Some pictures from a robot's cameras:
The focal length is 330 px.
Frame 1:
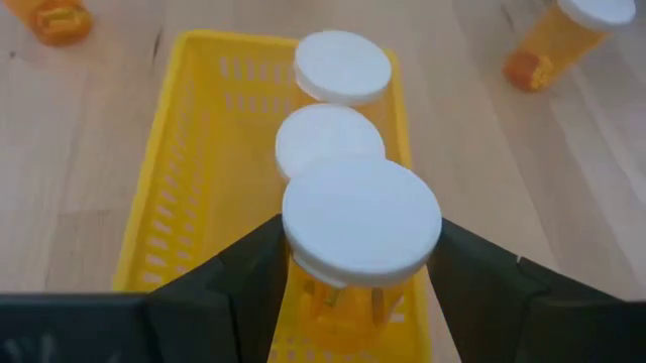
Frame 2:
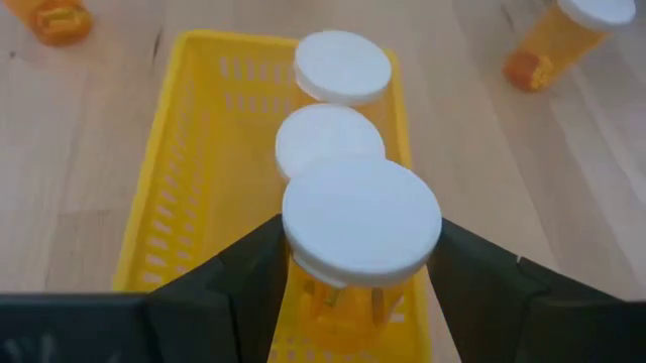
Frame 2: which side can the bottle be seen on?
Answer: right
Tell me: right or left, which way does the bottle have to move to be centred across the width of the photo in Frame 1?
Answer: left
